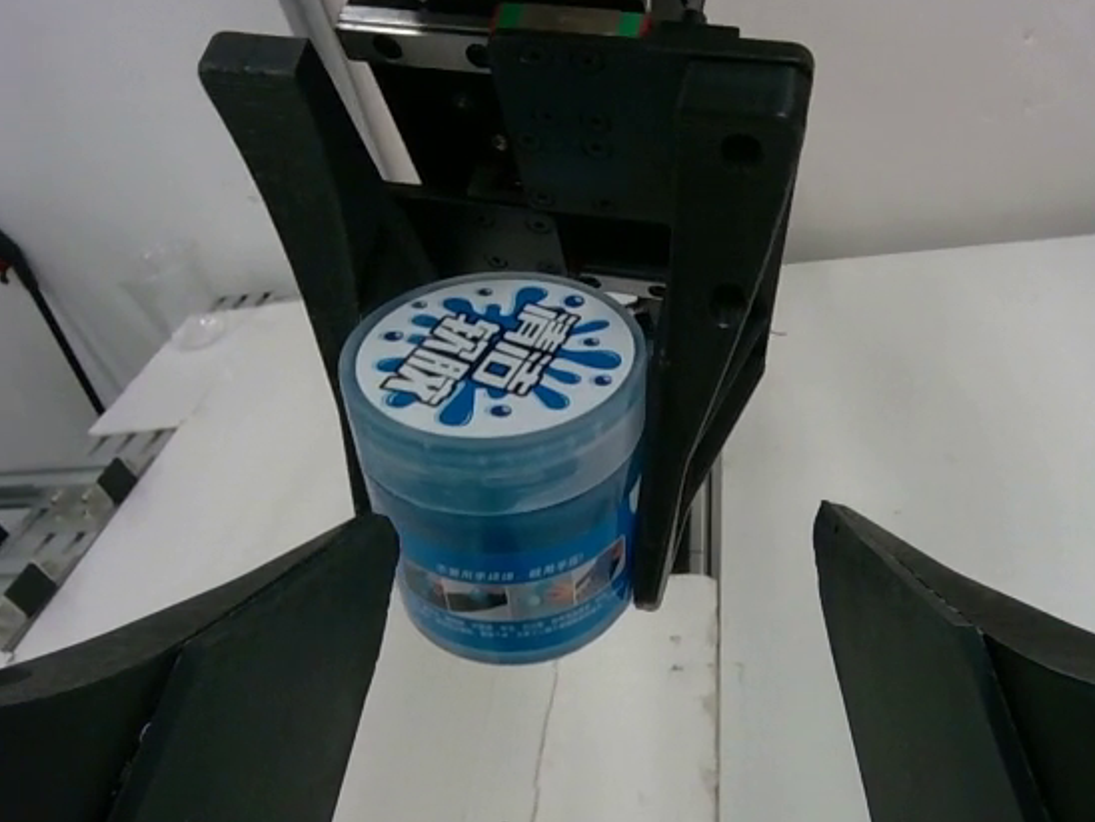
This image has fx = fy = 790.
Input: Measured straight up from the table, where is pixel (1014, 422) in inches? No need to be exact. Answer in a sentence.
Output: Measured up from the table, pixel (1014, 422) is at 0 inches.
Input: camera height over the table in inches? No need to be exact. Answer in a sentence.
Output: The camera is 16 inches above the table.
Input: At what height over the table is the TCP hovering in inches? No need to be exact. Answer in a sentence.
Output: The fingertips are 12 inches off the table.
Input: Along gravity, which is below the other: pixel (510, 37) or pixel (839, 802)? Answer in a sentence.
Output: Of pixel (510, 37) and pixel (839, 802), pixel (839, 802) is lower.
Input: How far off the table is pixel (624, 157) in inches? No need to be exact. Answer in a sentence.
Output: Measured up from the table, pixel (624, 157) is at 13 inches.
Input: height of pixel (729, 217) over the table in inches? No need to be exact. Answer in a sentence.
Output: Pixel (729, 217) is 13 inches above the table.
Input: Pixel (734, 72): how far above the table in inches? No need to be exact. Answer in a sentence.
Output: Relative to the table, the height of pixel (734, 72) is 14 inches.
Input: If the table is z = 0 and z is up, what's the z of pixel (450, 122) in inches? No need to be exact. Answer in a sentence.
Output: Pixel (450, 122) is 14 inches above the table.
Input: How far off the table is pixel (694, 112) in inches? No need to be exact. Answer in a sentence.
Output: Pixel (694, 112) is 14 inches above the table.
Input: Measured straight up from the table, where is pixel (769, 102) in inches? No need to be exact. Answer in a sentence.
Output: Relative to the table, the height of pixel (769, 102) is 14 inches.
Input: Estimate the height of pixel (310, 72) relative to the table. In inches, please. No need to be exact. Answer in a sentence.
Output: Measured up from the table, pixel (310, 72) is at 15 inches.
